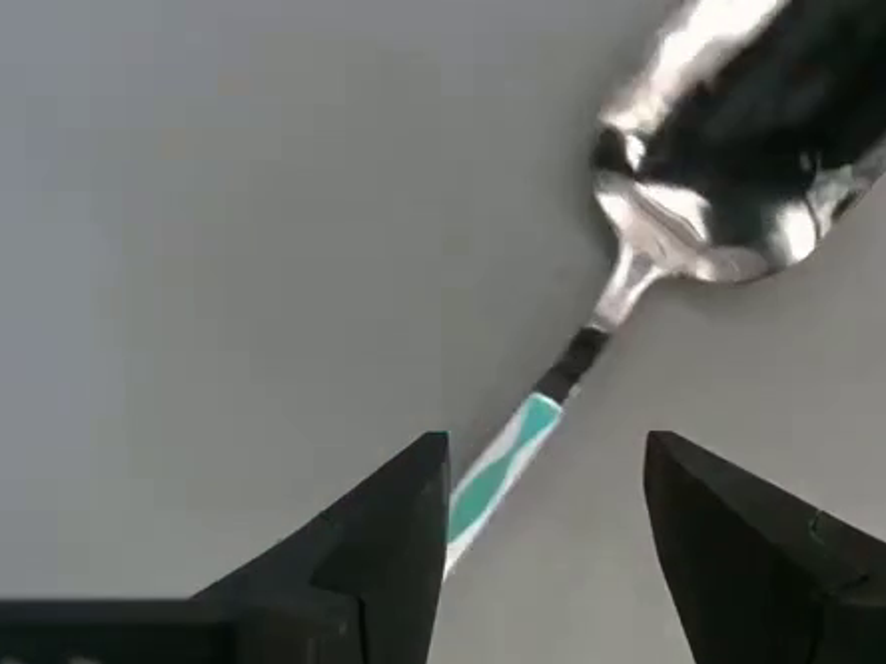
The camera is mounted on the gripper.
To get my fingers lined up with the silver spoon seen at column 775, row 120, which way and how far do I move sideways? Answer: Maybe 3.3 cm right.
In the wrist camera image, does the gripper need to move up or down to point straight at the silver spoon seen at column 775, row 120? Answer: Go up to aim at the silver spoon seen at column 775, row 120.
How far is the silver spoon seen at column 775, row 120 in front of your fingers, counting only the direction they point? Answer: 1.3 cm more.
